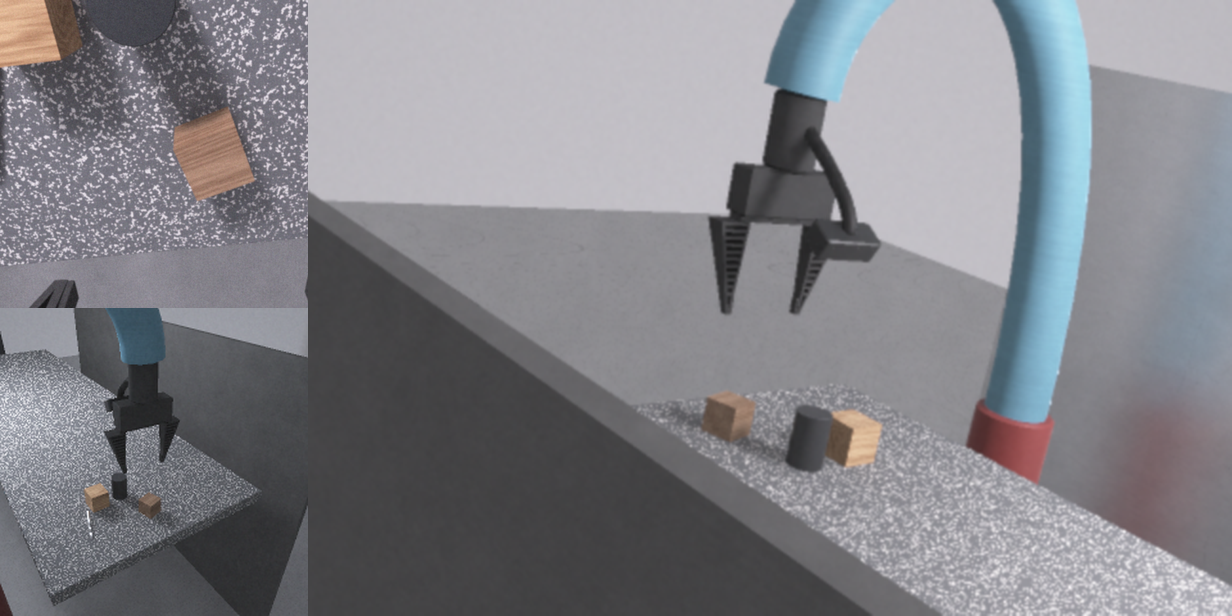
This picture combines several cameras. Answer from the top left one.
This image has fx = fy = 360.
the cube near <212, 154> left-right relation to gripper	right
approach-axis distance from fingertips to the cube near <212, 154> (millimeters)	89
